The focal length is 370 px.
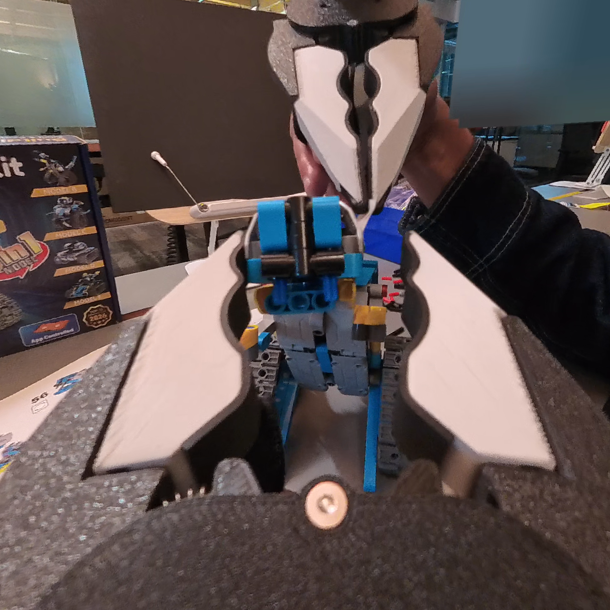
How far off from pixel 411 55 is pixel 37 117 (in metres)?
3.93

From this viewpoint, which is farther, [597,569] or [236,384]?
[236,384]

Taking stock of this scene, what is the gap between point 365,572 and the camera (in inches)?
1.91

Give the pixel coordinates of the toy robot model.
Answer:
[320,341]

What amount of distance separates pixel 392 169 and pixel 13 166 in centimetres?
38.8

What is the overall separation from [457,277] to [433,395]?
1.72 inches

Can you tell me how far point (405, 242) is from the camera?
4.74 inches

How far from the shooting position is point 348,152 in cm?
14.3

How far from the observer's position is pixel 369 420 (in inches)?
10.59

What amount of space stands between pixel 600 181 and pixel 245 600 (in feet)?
6.11

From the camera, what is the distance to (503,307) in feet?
1.05

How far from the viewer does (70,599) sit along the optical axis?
0.05 meters

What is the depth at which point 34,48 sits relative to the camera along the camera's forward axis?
114.38 inches

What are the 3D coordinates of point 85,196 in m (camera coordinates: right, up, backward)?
(-0.234, 0.122, -0.408)

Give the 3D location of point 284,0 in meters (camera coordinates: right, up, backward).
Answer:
(-0.211, 3.577, -3.941)

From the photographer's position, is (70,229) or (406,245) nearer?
(406,245)

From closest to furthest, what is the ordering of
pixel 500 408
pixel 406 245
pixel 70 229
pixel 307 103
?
pixel 500 408 → pixel 406 245 → pixel 307 103 → pixel 70 229

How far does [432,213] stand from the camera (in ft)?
0.94
